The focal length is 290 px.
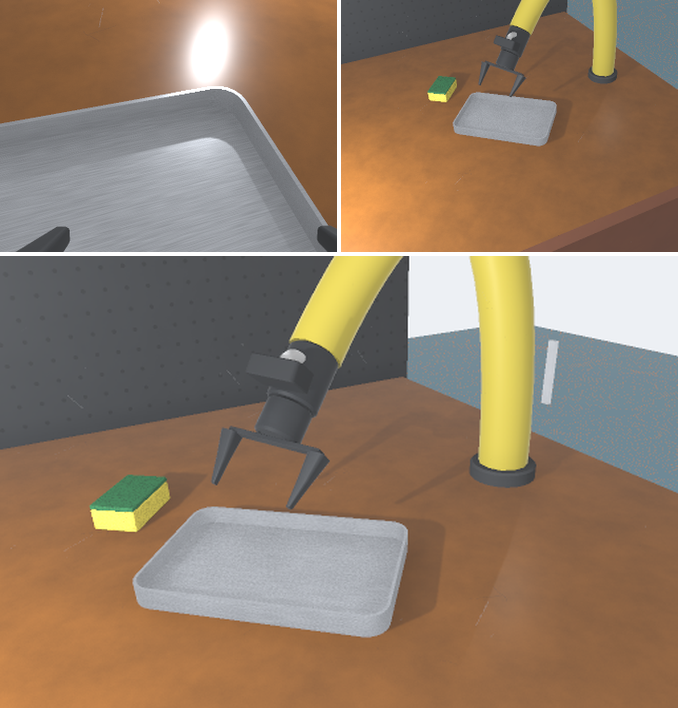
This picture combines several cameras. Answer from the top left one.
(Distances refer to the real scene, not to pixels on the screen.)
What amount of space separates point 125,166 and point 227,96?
0.102m

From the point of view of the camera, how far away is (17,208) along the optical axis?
0.608ft

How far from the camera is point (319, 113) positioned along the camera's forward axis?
0.259 m

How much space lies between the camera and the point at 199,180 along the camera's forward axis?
20.5cm

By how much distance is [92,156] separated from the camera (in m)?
0.214

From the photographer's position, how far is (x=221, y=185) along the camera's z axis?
0.667 feet

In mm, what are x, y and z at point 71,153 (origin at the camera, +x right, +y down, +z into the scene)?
(-71, 20, 215)

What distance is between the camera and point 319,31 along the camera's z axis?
1.144ft

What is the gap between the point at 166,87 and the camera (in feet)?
0.890

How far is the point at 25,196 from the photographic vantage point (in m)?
0.191

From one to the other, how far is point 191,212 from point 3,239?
0.116 metres

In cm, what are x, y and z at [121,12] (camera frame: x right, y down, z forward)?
(-5.5, -13.2, 35.1)

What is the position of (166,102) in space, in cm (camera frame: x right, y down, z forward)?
(-0.1, -1.9, 23.4)

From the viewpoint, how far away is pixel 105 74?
0.278 m
